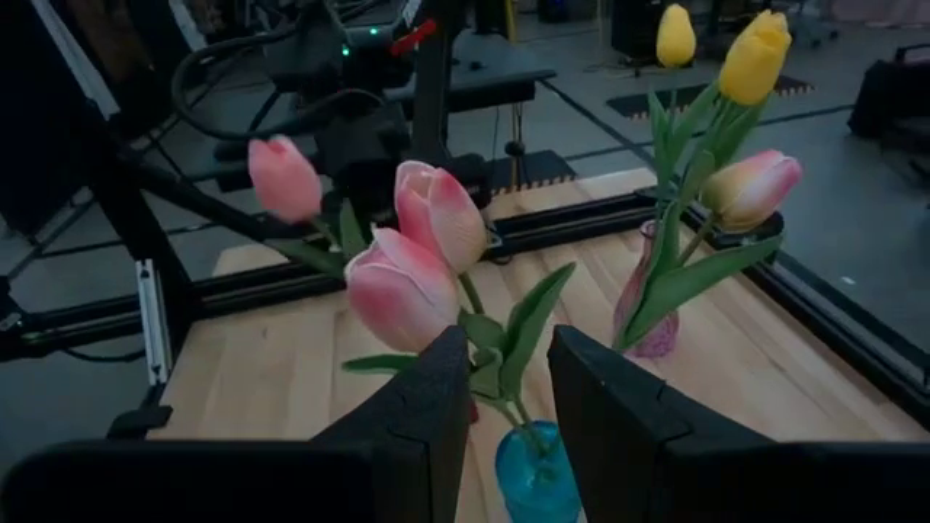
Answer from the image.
In the picture, would the green leaf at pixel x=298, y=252 be moved right or left to get to the teal vase at pixel x=534, y=478? right
Going from the green leaf at pixel x=298, y=252 to the flower at pixel x=744, y=191, what are the camera-frame left/right, up/down and forward/back distances? right by 0.244 metres; up by 0.027 metres; back by 0.094 metres
Is a 0.29 metres forward movement of the gripper going to undershoot the teal vase at pixel x=534, y=478 with the fingertips? no
Where is the red vase at pixel x=657, y=343 relative to the green leaf in the image, left or right? right
Destination is the red vase at pixel x=657, y=343. Moving the flower there: closer to the camera or farther from the camera? farther
To land on the teal vase at pixel x=534, y=478, should the green leaf move up or down on screen? down
